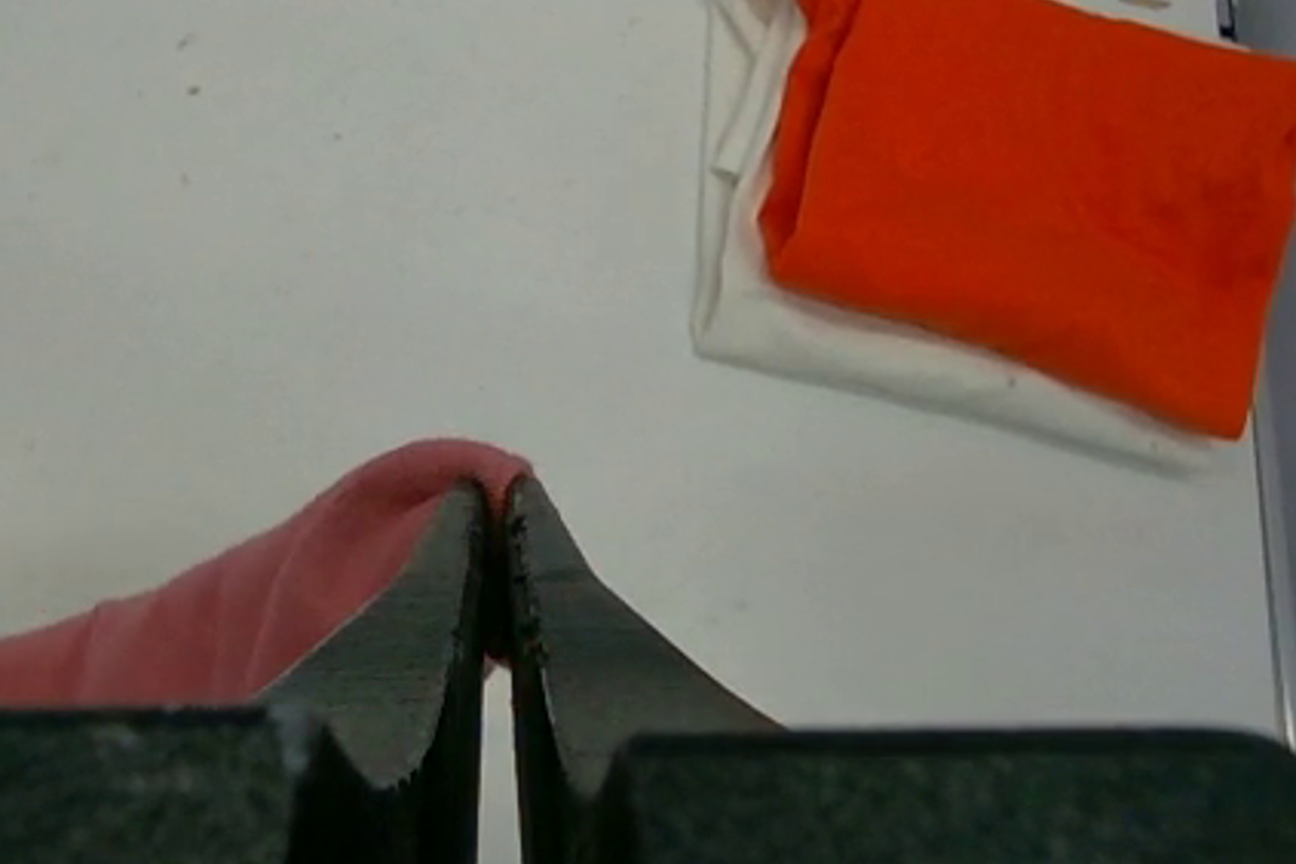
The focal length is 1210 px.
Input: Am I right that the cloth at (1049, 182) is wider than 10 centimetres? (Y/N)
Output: Y
